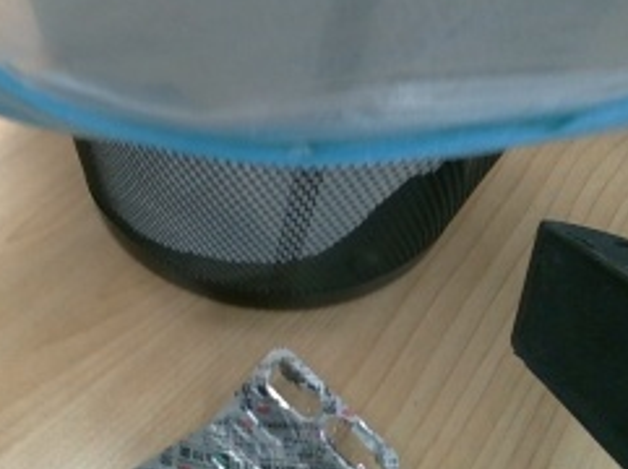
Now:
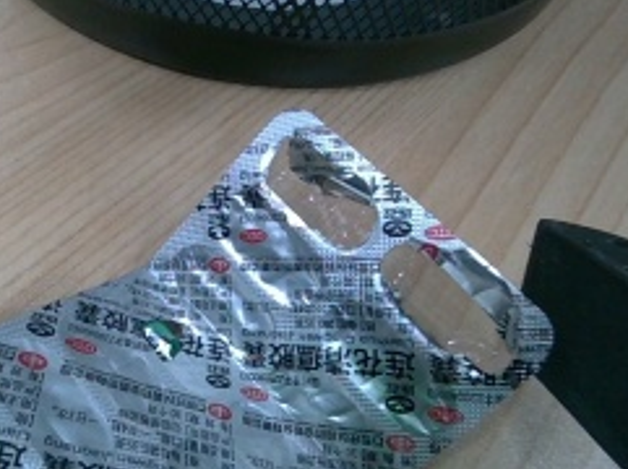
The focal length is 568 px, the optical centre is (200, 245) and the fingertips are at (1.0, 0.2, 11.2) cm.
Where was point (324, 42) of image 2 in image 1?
[299, 289]
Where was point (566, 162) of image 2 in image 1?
[439, 350]
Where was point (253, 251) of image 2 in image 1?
[263, 417]
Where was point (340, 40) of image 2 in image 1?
[311, 281]
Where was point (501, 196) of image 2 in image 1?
[400, 373]
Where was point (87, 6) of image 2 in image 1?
[166, 266]
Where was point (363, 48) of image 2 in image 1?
[321, 289]
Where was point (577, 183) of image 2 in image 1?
[444, 363]
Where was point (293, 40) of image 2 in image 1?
[282, 288]
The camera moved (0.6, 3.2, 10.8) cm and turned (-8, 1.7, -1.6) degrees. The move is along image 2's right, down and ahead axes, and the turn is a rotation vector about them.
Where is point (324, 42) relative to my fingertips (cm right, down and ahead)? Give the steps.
Same point in image 1: (299, 289)
Lens distortion: small
Without the rotation = (299, 289) rotated by (8, -1.7, 1.6) degrees = (281, 212)
Parallax in y = 212 − 42 = 170 px
Pixels from centre = 212 − 245 = -33 px
Depth = (focal length × move down − pixels from centre × move ahead) ÷ parallax = (568 × 3.2 − (-33) × 10.8) ÷ 170 = (1817.6 − (-356.4)) ÷ 170 = 2174 ÷ 170 = 12.8 cm
Right of the camera = (x − centre x) × depth ÷ focal length = (324 − 200) × 12.8 ÷ 568 = 2.8 cm
Down from the camera = (y − centre y) × depth ÷ focal length = (42 − 245) × 12.8 ÷ 568 = -4.6 cm
From the fingertips = (right, down, depth) − fingertips = (2.8, -4.6, 12.8) − (1.0, 0.2, 11.2) = (1.8, -4.8, 1.6) cm
Is that point where the fingertips would close? no
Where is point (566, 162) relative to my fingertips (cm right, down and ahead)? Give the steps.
Same point in image 1: (439, 350)
Lens distortion: small
Without the rotation = (439, 350) rotated by (8, -1.7, 1.6) degrees = (414, 275)
Parallax in x = 414 − 566 = -152 px
Pixels from centre = 414 − 200 = 214 px
Depth = (focal length × move right − pixels from centre × move ahead) ÷ parallax = (568 × 0.6 − 214 × 10.8) ÷ (-152) = (340.8 − 2311.2) ÷ (-152) = -1970.4 ÷ (-152) = 13.0 cm
Right of the camera = (x − centre x) × depth ÷ focal length = (566 − 200) × 13.0 ÷ 568 = 8.4 cm
Down from the camera = (y − centre y) × depth ÷ focal length = (162 − 245) × 13.0 ÷ 568 = -1.9 cm
From the fingertips = (right, down, depth) − fingertips = (8.4, -1.9, 13.0) − (1.0, 0.2, 11.2) = (7.4, -2.1, 1.8) cm
Is that point where the fingertips would close? no
